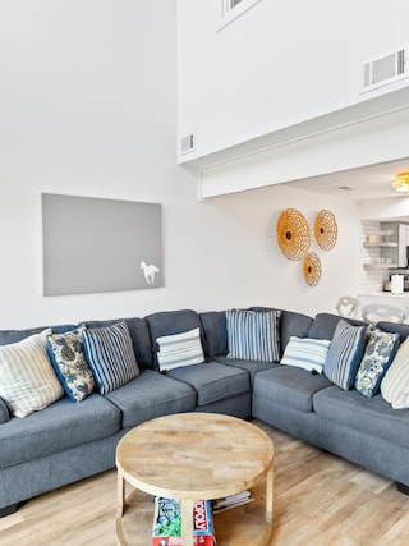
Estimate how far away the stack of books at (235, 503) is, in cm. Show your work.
Edges: (211, 508), (252, 495)
Actual size: about 23.2 cm
Size in pixels = sqrt((252 - 211)^2 + (508 - 495)^2) = 43 px
Focal length: about 400 px
Depth = focal length * actual size / size in pixels = 400 * 23.2 / 43 = 215.8 cm
